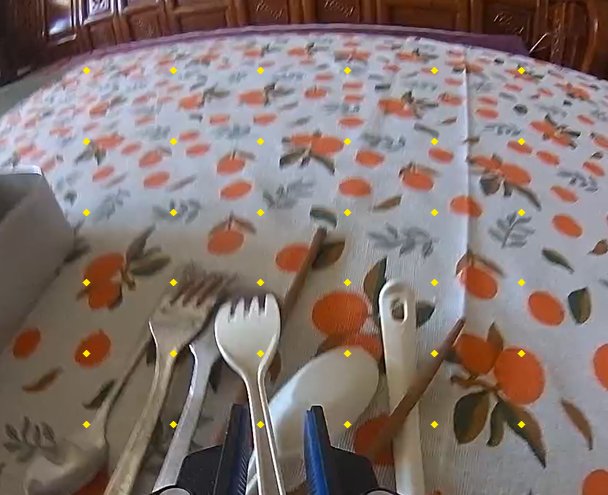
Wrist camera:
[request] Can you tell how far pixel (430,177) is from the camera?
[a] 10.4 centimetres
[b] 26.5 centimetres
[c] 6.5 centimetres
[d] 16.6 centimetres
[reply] [b] 26.5 centimetres
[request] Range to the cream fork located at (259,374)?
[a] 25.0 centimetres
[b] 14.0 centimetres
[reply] [b] 14.0 centimetres
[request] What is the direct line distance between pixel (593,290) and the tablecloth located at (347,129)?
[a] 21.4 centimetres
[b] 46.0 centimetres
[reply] [a] 21.4 centimetres
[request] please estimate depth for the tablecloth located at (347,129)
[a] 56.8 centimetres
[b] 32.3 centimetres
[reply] [b] 32.3 centimetres
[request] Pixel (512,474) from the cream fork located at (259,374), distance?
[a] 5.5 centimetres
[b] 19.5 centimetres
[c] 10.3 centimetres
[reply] [c] 10.3 centimetres
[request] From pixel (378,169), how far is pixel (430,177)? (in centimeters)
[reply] 3.5 centimetres
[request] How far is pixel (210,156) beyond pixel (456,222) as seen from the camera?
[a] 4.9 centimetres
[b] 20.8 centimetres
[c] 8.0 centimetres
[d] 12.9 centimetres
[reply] [c] 8.0 centimetres
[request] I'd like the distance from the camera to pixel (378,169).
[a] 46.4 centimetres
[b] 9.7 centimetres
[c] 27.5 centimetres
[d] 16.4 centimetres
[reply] [c] 27.5 centimetres
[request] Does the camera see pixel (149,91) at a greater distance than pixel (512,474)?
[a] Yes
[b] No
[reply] [a] Yes
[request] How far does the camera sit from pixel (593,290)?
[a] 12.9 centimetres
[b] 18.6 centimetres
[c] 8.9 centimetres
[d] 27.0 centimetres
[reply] [b] 18.6 centimetres
